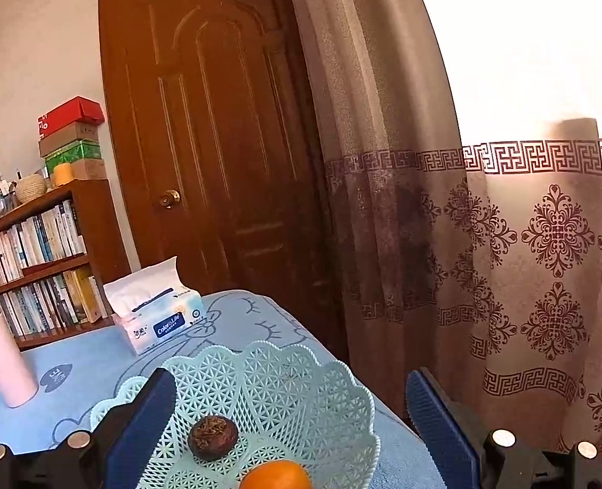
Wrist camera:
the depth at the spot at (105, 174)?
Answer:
112.9 centimeters
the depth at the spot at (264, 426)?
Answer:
23.3 centimeters
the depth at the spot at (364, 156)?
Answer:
79.7 centimeters
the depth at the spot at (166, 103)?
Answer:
111.2 centimeters
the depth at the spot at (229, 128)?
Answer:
115.9 centimeters
